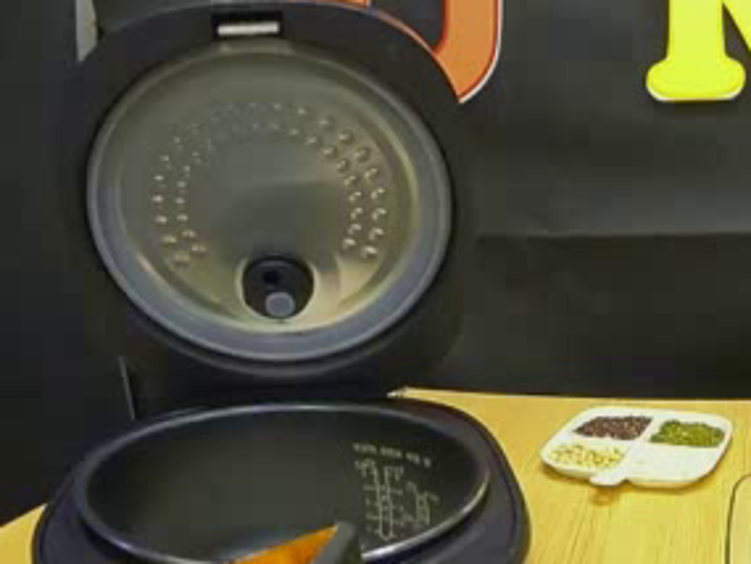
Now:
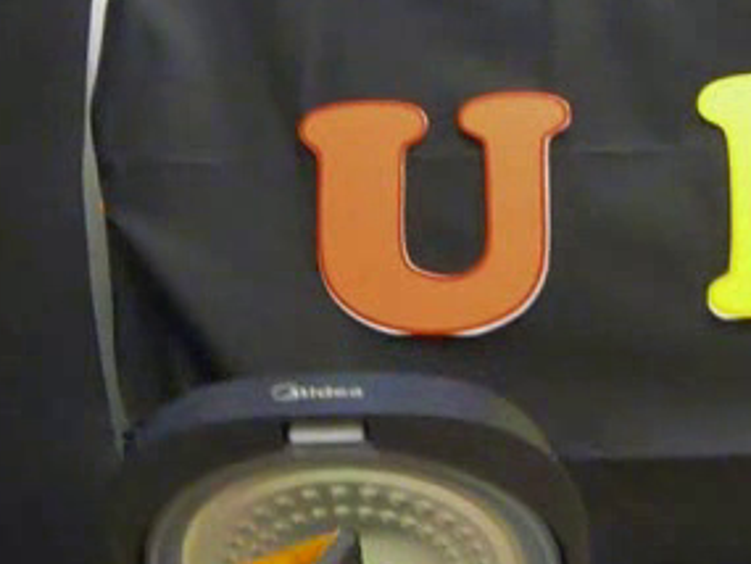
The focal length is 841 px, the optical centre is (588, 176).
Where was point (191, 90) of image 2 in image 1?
out of view
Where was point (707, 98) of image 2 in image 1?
out of view
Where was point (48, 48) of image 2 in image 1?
out of view
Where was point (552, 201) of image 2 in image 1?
out of view
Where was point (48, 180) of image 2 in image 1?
out of view
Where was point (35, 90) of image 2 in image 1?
out of view
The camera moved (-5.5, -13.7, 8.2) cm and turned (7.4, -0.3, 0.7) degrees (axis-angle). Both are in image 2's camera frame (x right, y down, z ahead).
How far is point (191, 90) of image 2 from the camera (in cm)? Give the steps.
In image 1: out of view, so can't triangulate
Depth by eye ≈ 92.0 cm
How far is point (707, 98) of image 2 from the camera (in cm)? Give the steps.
In image 1: out of view, so can't triangulate
Depth by eye ≈ 87.9 cm
